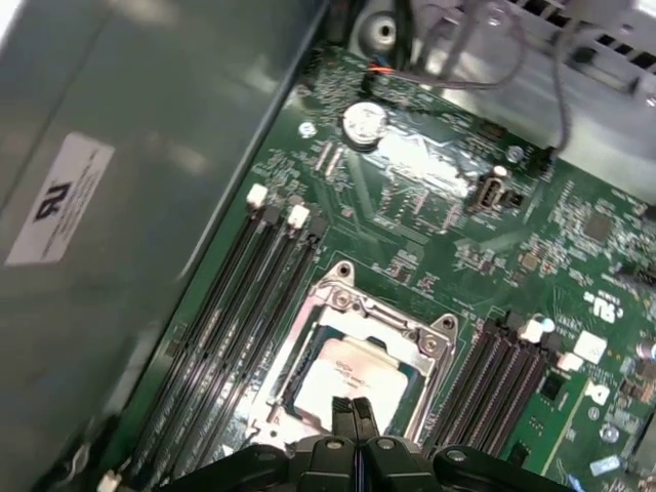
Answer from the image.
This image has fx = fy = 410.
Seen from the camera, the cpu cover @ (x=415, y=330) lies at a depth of 19.0 centimetres.
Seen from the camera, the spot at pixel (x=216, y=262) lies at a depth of 19.4 centimetres.
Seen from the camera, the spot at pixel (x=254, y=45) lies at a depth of 14.2 centimetres.
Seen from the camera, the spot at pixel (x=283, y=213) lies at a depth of 19.5 centimetres.
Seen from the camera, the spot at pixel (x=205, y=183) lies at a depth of 16.2 centimetres.
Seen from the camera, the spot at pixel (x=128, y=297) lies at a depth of 14.6 centimetres.
